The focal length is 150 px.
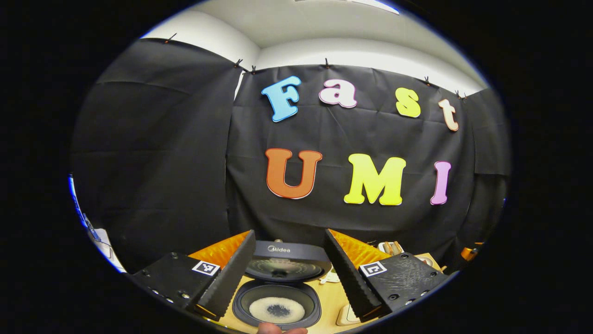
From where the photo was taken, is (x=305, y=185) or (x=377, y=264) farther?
(x=305, y=185)

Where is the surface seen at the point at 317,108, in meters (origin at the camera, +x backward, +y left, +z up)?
(-0.824, -0.130, 0.413)

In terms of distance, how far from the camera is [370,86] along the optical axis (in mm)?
772

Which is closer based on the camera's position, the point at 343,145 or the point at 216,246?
the point at 216,246

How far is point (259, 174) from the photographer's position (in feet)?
2.858

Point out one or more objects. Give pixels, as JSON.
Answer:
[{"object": "rice cooker", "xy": [278, 296]}]

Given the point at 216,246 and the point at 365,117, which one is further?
the point at 365,117

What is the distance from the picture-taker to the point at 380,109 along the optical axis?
0.754 meters

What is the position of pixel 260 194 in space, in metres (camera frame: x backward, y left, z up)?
(-0.854, 0.213, -0.175)

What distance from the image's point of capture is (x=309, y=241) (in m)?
0.761

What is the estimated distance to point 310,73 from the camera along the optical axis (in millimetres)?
851

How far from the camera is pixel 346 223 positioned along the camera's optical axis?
0.739m

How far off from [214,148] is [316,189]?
26.26 inches

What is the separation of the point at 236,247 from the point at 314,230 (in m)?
0.753

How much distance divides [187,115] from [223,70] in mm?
480

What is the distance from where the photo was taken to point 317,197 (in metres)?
0.789

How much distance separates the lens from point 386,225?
0.678 metres

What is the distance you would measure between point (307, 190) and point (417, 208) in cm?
71.3
